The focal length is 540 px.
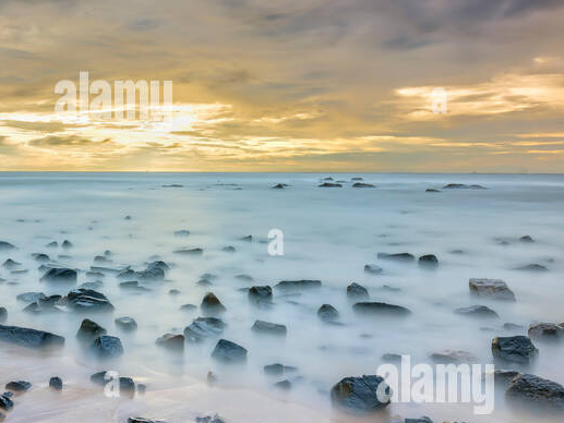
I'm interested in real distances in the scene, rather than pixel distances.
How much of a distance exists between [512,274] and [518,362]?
7.19 m

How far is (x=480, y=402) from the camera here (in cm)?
624

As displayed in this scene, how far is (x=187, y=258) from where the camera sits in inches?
560

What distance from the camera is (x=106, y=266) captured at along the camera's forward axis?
12.3 m

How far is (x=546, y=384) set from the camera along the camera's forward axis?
250 inches

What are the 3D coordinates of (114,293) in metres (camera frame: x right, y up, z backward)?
(-3.10, -1.54, -9.73)

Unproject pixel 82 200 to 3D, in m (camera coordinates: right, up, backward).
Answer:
(-15.63, 0.69, -40.44)

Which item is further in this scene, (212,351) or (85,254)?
(85,254)

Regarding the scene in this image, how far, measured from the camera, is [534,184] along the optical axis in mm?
94761

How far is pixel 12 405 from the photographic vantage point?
4.62 meters

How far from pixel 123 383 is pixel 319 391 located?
1.99 meters

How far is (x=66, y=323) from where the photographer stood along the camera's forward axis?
7.64 meters

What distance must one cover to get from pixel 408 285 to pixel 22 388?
8.76 m

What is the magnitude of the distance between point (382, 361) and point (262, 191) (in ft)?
201

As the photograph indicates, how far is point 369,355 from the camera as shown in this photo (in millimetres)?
7638

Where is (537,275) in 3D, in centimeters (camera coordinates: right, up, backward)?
(528, -132, -1482)

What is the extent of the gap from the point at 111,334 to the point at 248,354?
185 cm

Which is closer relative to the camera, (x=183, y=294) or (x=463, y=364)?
(x=463, y=364)

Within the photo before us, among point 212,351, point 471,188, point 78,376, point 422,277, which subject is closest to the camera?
point 78,376

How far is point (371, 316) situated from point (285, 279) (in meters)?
2.90

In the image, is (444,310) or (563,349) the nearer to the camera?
(563,349)

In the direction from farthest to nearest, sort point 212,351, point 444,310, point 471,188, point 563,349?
1. point 471,188
2. point 444,310
3. point 563,349
4. point 212,351

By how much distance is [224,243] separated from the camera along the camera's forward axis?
58.4ft
